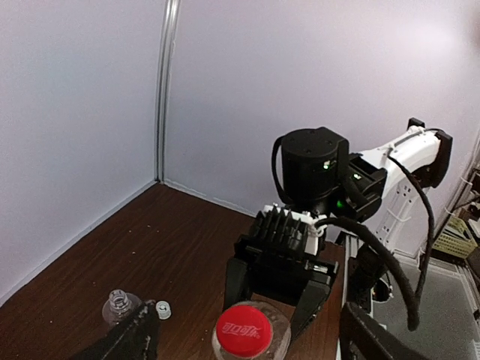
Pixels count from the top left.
left shift needed to align gripper with the white cap at pixel x=162, y=307? Reply YES or NO.
YES
How should the jaws travel relative to themselves to get to the red cap at pixel x=244, y=329?
Should be 0.1 inches to the left, 1.2 inches down and 0.5 inches forward.
